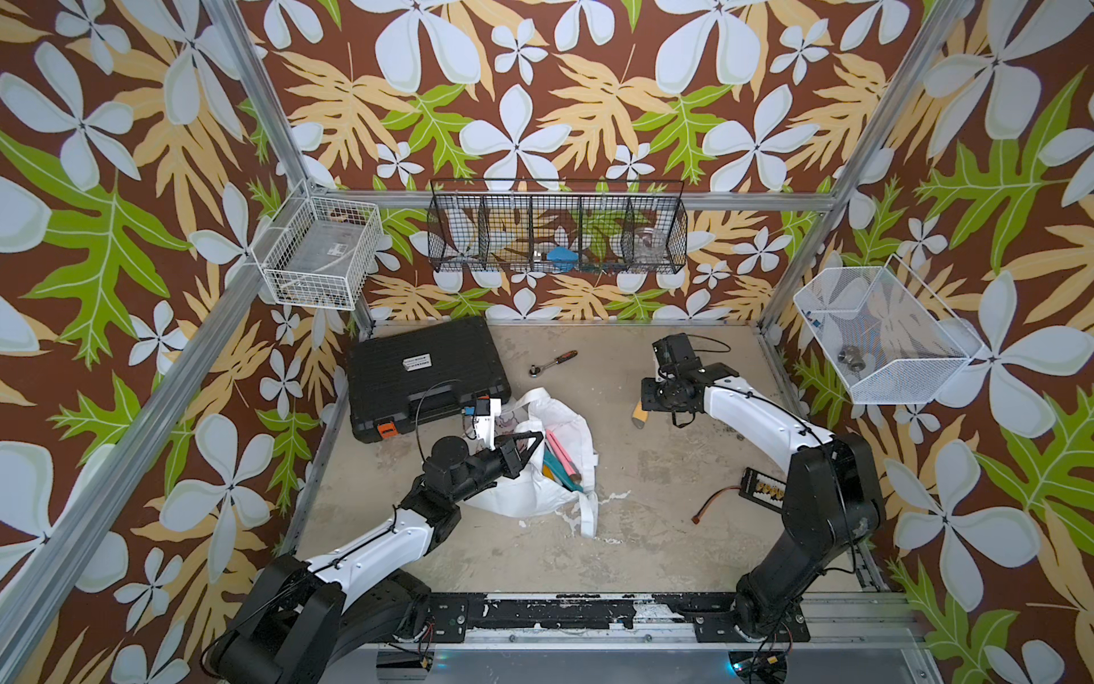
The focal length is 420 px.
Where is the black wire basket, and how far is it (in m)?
(486, 235), 1.005 m
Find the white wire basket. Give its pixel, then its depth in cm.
(320, 251), 86.5 cm
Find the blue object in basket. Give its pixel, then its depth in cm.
(564, 259), 96.1 cm
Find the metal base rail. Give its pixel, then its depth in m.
(485, 618), 0.765 m
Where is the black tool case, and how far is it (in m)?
(401, 379), 1.022 m
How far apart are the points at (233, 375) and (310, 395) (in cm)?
25.8
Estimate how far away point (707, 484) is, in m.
0.927
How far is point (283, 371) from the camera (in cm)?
87.6
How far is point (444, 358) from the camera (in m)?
1.049
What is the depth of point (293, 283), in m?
0.779
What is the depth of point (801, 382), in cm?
111.6
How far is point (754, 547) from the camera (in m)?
0.842
